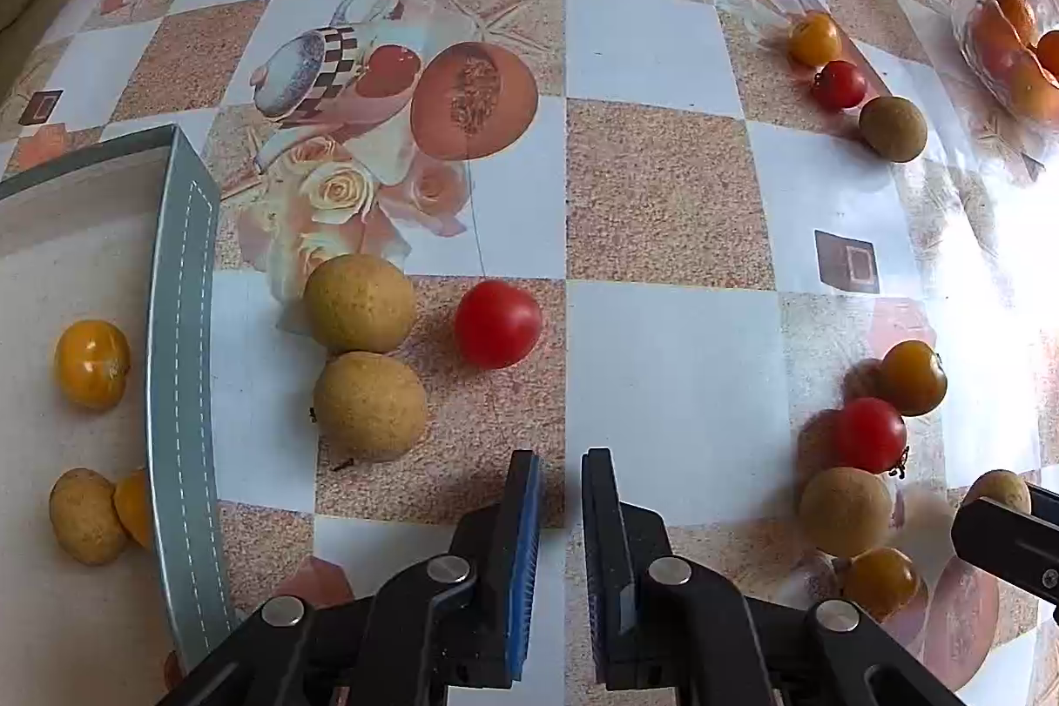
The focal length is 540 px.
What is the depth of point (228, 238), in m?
0.140
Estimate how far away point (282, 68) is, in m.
0.162
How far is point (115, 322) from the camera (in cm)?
12.4
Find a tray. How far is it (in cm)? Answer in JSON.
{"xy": [185, 343], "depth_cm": 11.2}
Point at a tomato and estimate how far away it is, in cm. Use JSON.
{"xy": [496, 323], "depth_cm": 12.3}
